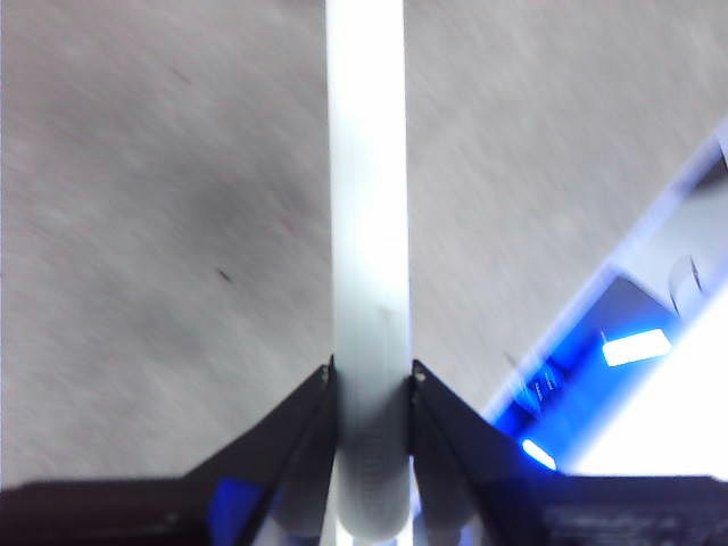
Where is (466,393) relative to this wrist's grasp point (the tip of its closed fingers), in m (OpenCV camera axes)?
(0.048, 0.034, 0.130)

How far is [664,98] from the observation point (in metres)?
0.29

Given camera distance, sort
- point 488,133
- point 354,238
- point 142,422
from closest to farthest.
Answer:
point 354,238, point 142,422, point 488,133

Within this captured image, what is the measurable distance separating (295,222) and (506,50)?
0.15 metres

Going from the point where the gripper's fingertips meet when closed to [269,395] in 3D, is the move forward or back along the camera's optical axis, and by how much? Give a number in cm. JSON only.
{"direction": "forward", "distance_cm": 13.1}

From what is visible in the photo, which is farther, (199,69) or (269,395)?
(199,69)

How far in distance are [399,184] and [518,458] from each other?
6.2 centimetres

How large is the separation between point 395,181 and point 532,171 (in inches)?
7.43

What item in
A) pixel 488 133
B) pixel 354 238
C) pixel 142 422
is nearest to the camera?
pixel 354 238

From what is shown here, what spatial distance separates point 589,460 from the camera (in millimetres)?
277

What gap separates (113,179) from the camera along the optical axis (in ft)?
0.94

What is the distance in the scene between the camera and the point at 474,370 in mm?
265

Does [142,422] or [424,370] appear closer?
[424,370]

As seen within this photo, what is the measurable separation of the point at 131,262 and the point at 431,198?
165 millimetres

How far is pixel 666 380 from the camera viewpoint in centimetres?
29.0

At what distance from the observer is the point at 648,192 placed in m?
0.28

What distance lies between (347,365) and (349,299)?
0.01m

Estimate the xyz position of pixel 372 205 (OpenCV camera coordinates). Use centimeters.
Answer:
(0.0, -1.5, 11.4)

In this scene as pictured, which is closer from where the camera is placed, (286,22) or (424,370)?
(424,370)

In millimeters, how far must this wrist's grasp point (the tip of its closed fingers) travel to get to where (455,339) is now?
142

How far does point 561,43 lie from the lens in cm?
29.5

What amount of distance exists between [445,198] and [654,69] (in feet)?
0.46

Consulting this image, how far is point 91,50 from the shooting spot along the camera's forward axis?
0.987 feet

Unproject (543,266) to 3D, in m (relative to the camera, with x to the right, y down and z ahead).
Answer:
(0.090, -0.004, 0.273)

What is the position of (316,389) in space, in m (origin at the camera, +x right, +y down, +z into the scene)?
(-0.012, 0.025, 0.112)

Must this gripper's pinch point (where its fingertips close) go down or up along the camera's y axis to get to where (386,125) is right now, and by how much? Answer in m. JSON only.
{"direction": "up", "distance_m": 0.060}

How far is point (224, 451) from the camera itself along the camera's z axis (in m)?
0.09
